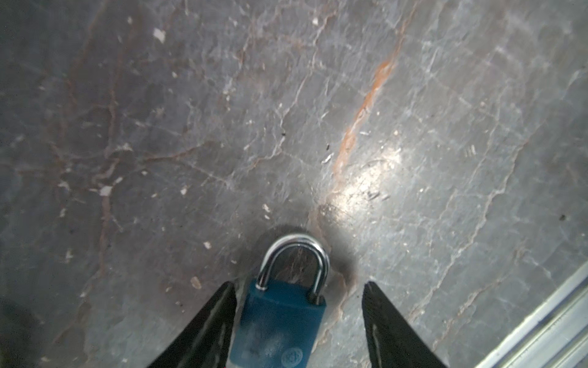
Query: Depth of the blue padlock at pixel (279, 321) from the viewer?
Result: 0.090 m
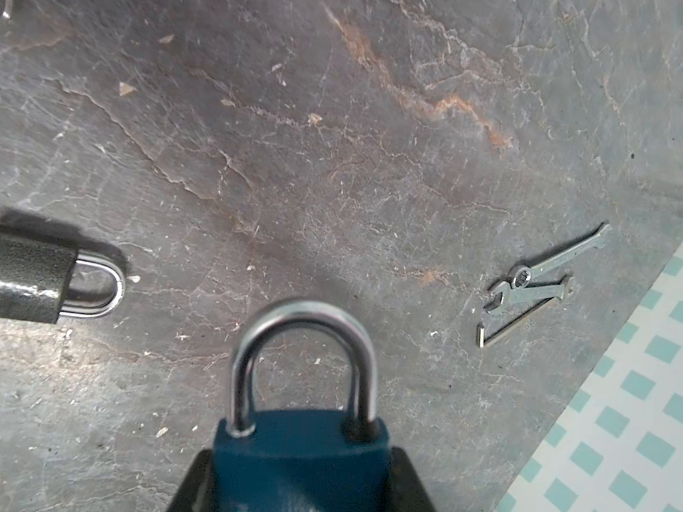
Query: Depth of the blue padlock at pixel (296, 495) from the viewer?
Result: 0.078 m
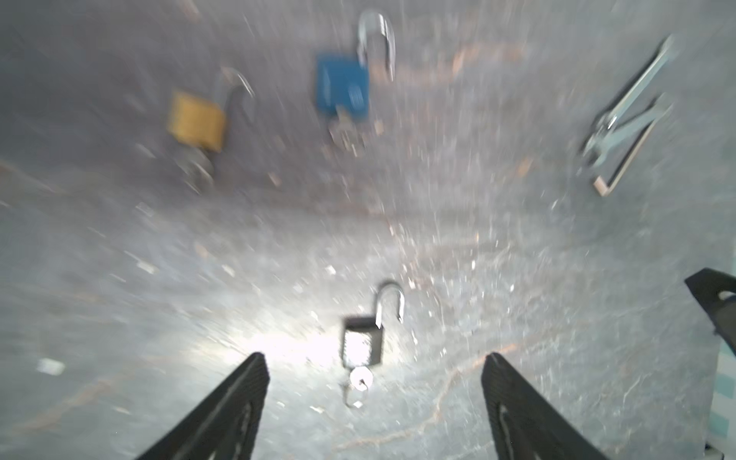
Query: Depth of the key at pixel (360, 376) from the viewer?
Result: 0.213 m
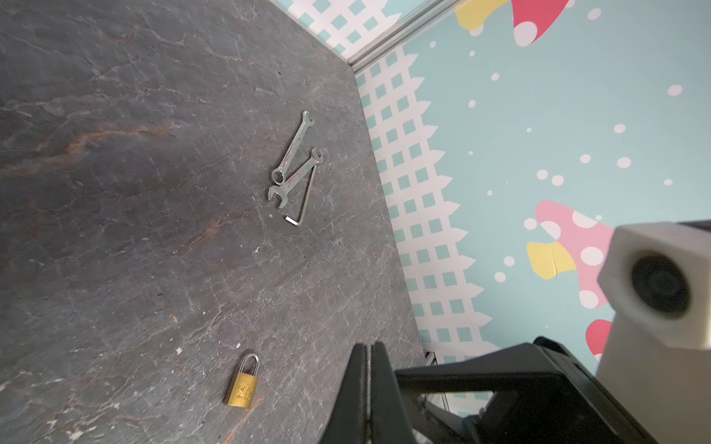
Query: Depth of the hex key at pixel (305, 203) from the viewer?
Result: 0.392 m
